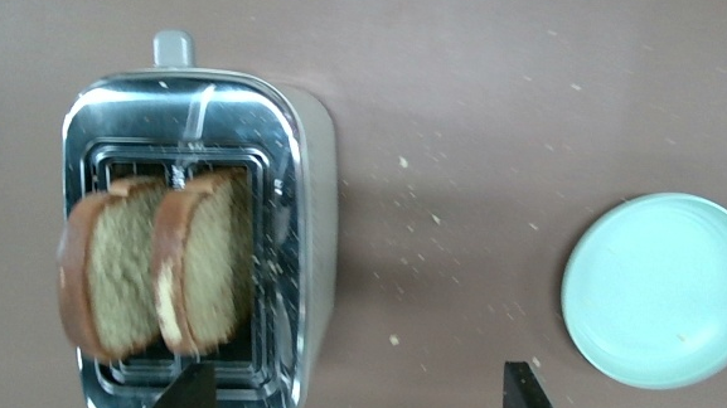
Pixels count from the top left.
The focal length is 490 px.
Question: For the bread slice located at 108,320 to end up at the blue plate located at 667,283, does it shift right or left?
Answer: right

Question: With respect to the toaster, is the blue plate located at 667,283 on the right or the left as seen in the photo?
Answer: right

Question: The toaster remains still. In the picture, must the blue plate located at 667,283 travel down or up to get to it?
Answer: up

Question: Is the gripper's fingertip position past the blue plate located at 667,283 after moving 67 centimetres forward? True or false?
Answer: true

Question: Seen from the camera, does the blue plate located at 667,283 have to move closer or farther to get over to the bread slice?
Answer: closer

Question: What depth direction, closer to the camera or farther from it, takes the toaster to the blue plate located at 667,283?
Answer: farther

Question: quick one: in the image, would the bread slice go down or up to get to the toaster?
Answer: up

